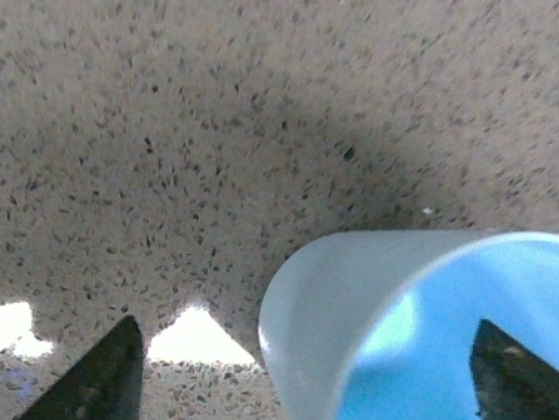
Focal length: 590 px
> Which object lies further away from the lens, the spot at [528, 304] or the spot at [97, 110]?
The spot at [97, 110], it's more distant.
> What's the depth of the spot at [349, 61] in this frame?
Close to 190 mm.
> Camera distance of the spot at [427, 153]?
199 mm or so.
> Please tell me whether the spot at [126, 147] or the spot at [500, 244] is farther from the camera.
The spot at [126, 147], I'd say.
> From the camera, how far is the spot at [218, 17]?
I'd say 178 mm.
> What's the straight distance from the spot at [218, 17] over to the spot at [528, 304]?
~117 mm
